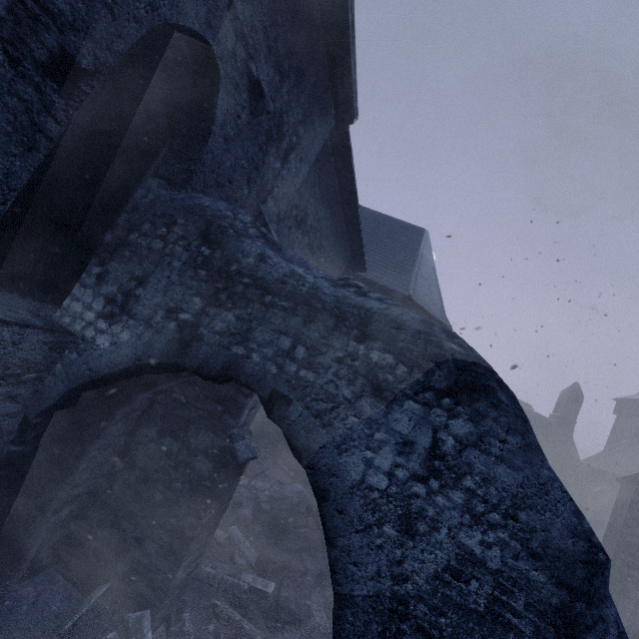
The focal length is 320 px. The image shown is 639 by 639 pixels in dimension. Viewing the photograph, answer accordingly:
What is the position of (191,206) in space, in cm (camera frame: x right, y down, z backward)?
(-115, -101, -286)

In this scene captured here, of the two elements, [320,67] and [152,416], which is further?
[320,67]

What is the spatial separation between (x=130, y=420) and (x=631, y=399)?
147 ft

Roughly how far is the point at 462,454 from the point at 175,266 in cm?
252

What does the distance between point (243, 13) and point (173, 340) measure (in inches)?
118

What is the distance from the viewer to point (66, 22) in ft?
6.10

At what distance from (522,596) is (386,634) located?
27.2 inches

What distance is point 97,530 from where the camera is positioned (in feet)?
12.1

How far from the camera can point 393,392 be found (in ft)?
6.48

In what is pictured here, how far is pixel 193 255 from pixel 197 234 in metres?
0.20

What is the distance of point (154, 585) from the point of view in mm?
3439

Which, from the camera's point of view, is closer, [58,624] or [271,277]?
[271,277]

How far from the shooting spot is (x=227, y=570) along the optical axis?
4508 millimetres

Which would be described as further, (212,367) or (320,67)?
(320,67)

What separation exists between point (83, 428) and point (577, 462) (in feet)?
108

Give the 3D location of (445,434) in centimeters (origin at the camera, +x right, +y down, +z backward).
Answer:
(73, 66, -184)

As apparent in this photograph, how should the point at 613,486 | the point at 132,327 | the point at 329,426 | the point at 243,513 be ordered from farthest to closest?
the point at 613,486
the point at 243,513
the point at 132,327
the point at 329,426

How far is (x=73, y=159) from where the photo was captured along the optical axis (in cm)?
248

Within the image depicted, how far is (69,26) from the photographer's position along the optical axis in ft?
6.16

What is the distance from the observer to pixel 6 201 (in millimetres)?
1955

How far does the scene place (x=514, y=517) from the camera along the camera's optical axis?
164 cm

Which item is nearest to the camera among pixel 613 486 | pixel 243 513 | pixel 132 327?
pixel 132 327

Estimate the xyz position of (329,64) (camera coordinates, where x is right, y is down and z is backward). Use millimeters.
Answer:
(143, -3490, -4371)
